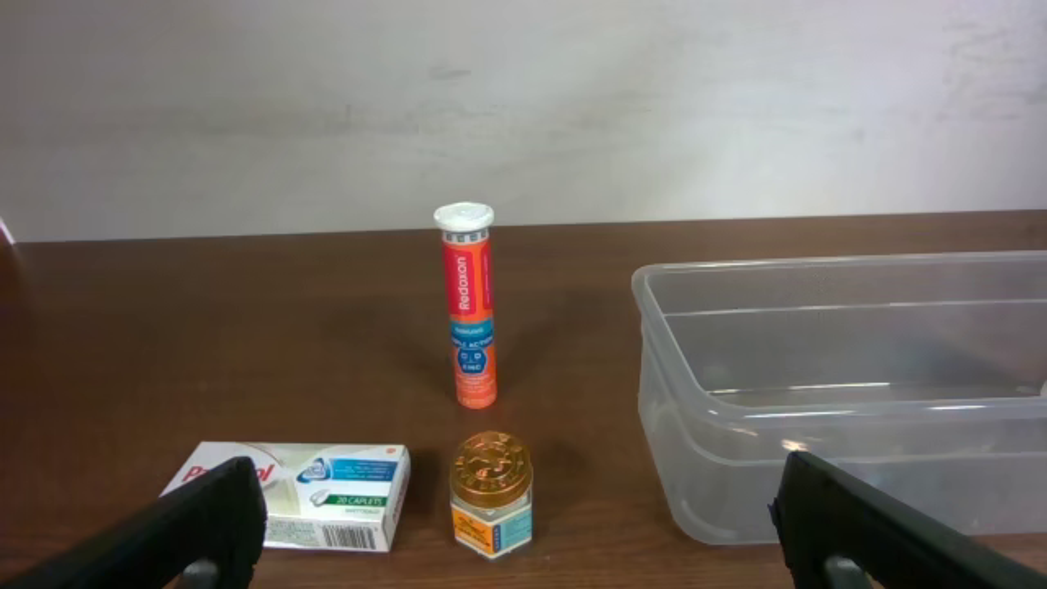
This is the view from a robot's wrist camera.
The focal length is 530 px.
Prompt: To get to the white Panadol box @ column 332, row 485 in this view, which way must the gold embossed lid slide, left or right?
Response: Left.

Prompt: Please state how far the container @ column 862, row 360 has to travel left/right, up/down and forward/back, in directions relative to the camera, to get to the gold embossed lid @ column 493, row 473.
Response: 241 mm left / 39 mm down / 108 mm back.

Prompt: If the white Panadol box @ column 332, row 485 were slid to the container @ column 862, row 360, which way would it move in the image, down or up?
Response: Up.

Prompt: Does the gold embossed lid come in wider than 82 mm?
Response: Nope.

